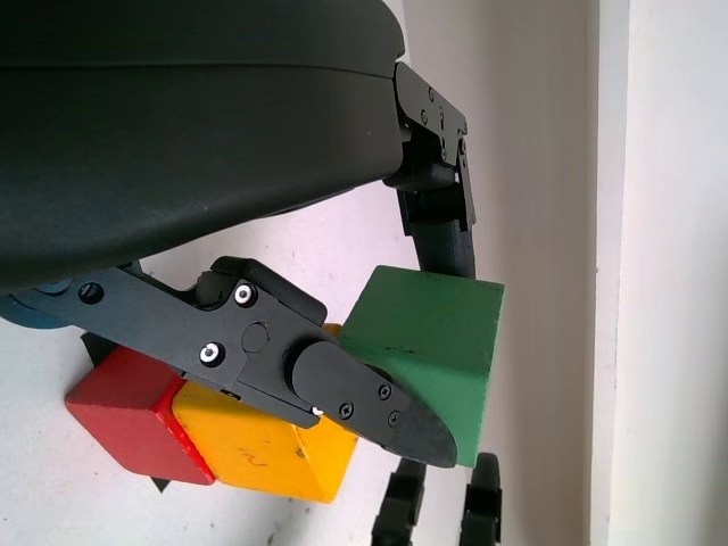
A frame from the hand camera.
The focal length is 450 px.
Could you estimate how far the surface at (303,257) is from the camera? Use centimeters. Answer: 31.6 centimeters
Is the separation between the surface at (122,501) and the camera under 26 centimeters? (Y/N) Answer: Y
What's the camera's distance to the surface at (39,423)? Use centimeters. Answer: 16.2 centimeters
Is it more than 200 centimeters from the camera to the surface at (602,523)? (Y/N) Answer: N
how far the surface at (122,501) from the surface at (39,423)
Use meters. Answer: 0.056 meters
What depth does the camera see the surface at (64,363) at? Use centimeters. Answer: 17.0 centimeters
